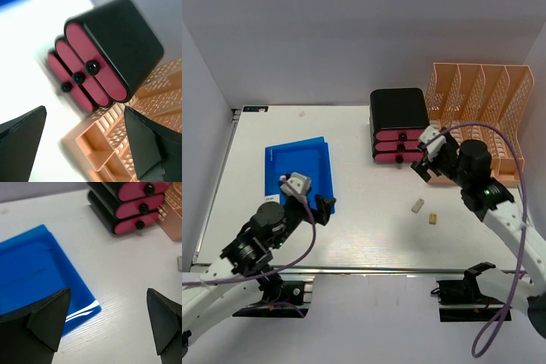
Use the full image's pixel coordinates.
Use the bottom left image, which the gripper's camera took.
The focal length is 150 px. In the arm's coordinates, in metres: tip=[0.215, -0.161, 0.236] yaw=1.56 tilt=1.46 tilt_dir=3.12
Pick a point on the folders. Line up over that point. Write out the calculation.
Folders: at (29, 269)
Spot straight below the gripper: (98, 335)
Offset right in the picture ≈ -0.194 m
Offset up in the picture ≈ 0.155 m
Picture right, in the arm's axes = (cos(yaw), sin(yaw)) = (cos(1.56), sin(1.56)) = (0.011, 1.000)
Picture up, in the arm's axes = (-sin(yaw), cos(yaw)) = (-1.000, 0.011)
Move = offset right × picture right + offset up × picture up = -0.194 × (0.011, 1.000) + 0.155 × (-1.000, 0.011) = (-0.157, -0.192) m
Target = tip + move = (0.215, -0.161) + (-0.157, -0.192) = (0.058, -0.353) m
Distance to move = √((-0.157)² + (-0.192)²) = 0.248 m
Lined up already (within 0.02 m)? 0.248 ≥ 0.02, so no
